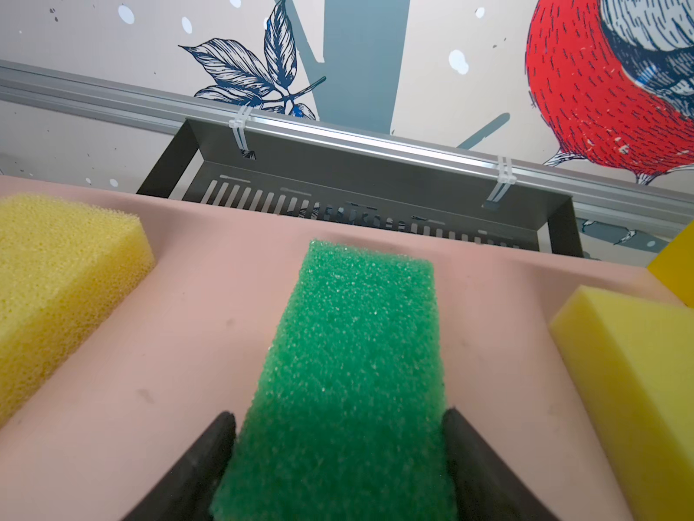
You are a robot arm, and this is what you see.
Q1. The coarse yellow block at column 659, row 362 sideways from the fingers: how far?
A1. 5.1 inches right

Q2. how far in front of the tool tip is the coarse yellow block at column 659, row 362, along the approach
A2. About 0.9 inches

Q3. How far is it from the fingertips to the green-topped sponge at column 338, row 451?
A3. About 0.4 inches

